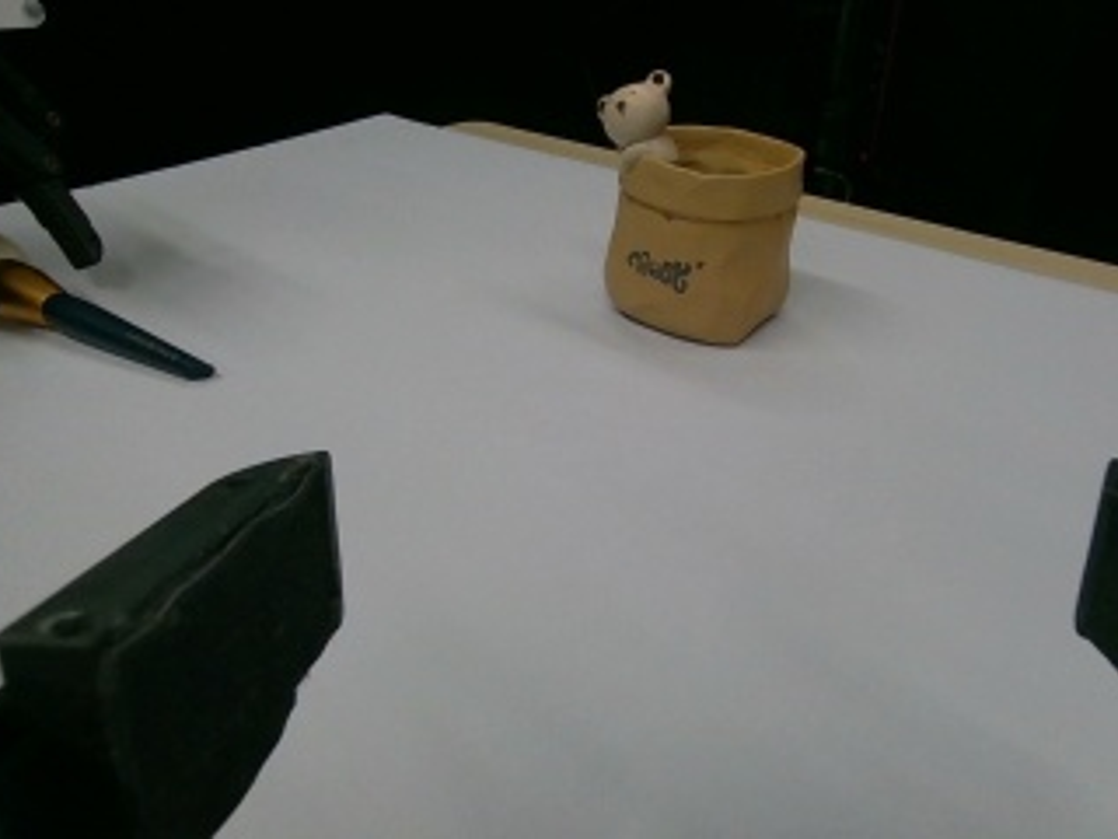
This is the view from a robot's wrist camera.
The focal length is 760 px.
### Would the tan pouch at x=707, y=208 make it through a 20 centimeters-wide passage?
Yes

